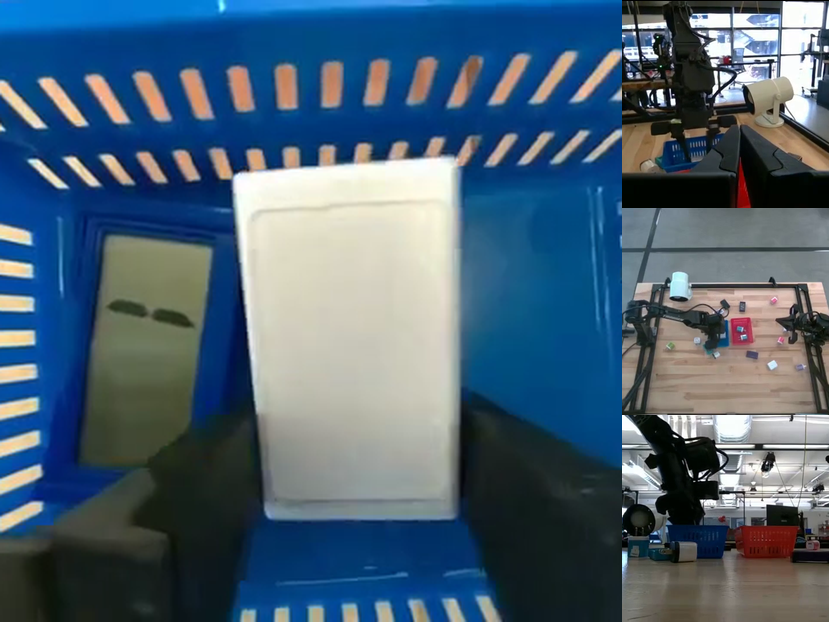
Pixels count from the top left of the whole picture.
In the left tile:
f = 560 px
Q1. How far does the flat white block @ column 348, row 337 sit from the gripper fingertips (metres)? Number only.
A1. 0.021

